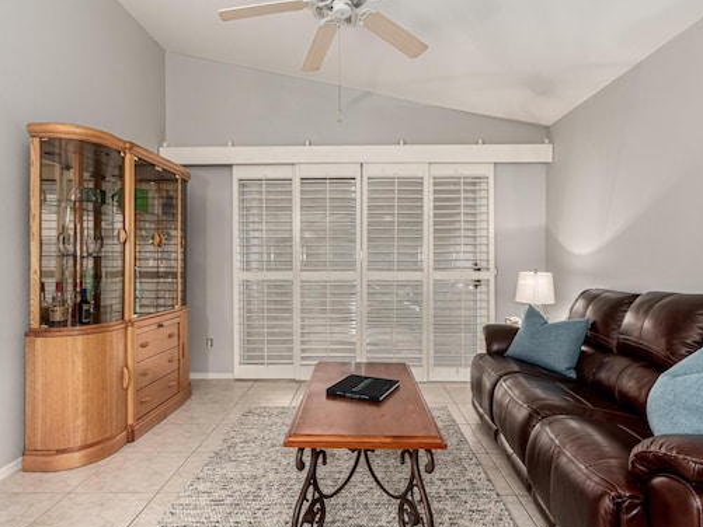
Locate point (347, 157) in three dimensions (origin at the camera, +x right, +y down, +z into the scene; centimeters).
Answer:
(-5, -106, 451)

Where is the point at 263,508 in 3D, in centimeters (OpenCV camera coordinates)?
(-44, 122, 219)

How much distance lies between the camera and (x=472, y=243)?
182 inches

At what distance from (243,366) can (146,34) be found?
339 cm

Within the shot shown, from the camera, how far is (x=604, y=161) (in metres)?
3.55

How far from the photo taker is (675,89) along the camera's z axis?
9.01ft

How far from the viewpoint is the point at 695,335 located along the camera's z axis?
211 centimetres

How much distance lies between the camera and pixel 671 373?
72.4 inches

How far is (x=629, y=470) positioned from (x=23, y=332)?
316 cm

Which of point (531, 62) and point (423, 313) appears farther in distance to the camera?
point (423, 313)

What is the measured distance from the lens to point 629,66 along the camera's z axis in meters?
3.20

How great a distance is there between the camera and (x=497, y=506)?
220 centimetres

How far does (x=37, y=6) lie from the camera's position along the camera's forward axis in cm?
288

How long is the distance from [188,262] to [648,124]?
4.18 metres

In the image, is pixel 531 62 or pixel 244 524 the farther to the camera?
pixel 531 62

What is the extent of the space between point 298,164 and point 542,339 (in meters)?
2.87

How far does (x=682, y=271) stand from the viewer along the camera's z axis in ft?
8.81

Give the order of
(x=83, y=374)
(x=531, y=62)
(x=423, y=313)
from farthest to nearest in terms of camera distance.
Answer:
(x=423, y=313) → (x=531, y=62) → (x=83, y=374)

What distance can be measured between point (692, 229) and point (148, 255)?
366cm

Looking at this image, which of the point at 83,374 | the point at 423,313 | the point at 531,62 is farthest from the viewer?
the point at 423,313

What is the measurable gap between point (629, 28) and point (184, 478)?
3.76m

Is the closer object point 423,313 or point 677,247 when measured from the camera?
point 677,247

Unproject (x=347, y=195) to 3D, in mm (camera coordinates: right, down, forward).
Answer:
(-47, -696, 4600)
